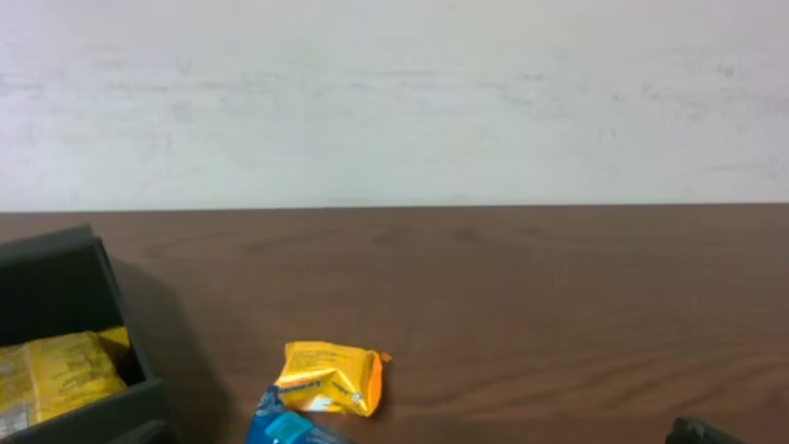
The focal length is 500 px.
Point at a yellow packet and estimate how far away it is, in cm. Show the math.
Pixel: (327, 381)
Edge pixels: (283, 371), (380, 387)
Size in the image = √((380 - 283)² + (387 - 371)²) = 98 px
Actual size ≈ 6.1 cm
Depth = focal length × actual size / size in the image = 500 × 6.1 / 98 = 31.1 cm
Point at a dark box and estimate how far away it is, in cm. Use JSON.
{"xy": [25, 291], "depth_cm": 33.7}
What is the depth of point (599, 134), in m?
0.584
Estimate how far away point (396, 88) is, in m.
0.549
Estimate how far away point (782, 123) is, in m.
0.587
